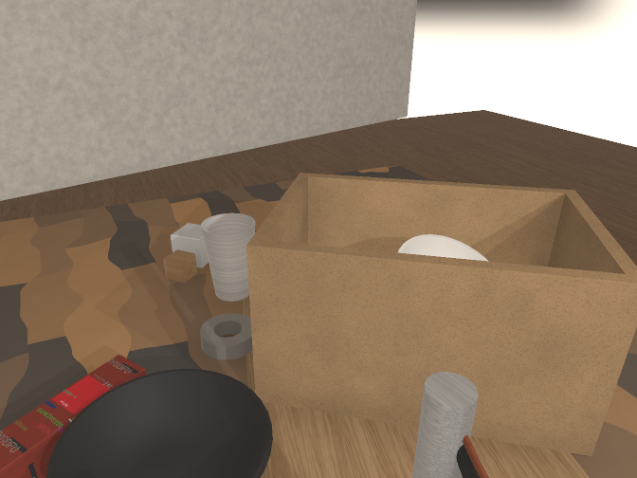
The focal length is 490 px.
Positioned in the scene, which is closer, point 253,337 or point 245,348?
point 253,337

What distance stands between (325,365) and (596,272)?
230 millimetres

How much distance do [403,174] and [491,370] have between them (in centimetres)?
76.4

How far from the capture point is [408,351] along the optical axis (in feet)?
1.375

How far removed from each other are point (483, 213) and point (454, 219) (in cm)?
3.2

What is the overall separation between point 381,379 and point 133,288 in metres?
0.392

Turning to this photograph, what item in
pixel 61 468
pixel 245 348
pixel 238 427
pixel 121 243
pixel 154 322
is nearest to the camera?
pixel 61 468

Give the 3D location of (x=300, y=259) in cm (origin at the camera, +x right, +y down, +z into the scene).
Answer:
(-1.5, 1.7, 40.1)

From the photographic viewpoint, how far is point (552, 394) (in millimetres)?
409

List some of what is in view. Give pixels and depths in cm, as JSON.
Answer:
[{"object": "cube", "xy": [180, 266], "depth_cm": 67.3}, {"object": "cup", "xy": [228, 253], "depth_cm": 60.0}]

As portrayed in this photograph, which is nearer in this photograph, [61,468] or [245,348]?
[61,468]

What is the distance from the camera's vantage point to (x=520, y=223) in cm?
54.6

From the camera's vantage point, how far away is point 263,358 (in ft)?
1.489

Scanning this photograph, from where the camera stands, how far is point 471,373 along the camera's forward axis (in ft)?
1.365

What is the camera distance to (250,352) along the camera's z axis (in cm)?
54.5

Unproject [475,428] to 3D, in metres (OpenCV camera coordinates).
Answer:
(0.139, 0.167, 0.440)

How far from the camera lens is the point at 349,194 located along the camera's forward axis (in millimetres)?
570

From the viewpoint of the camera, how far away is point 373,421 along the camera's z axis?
1.502 ft
